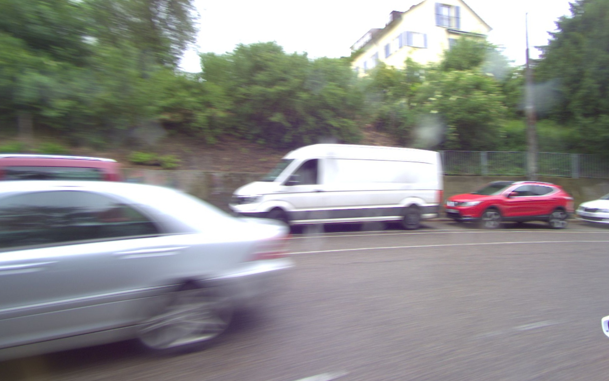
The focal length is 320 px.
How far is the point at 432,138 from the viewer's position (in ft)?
54.6

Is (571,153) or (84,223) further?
(571,153)

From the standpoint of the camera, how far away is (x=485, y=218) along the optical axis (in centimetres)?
1084

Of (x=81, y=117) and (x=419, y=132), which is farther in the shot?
(x=419, y=132)

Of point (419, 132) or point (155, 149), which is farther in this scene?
point (419, 132)

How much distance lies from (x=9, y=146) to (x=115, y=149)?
9.45ft

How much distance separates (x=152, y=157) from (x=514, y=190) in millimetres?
13200

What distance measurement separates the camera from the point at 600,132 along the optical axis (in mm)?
14357

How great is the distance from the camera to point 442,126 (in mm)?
16231

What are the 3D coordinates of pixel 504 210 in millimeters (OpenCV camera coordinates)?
(6833, 669, 10777)

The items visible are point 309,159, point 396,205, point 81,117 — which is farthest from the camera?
point 81,117

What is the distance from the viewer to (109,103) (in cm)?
1112

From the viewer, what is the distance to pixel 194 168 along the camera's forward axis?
40.7 feet

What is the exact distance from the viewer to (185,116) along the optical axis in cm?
1358

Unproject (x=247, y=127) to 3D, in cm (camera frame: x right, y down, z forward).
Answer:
(-277, -294, 1560)

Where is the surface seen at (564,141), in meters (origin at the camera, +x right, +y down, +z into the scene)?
(14.94, -2.68, 18.09)

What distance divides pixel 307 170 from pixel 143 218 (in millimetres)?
6440

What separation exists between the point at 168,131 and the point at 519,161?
18110 millimetres

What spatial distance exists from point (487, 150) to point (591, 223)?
6.46m

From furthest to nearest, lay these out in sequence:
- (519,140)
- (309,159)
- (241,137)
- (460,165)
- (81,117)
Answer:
(519,140) > (460,165) > (241,137) > (81,117) > (309,159)

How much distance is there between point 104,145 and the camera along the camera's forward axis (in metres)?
11.7

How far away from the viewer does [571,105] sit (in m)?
15.3

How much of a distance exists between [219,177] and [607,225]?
564 inches
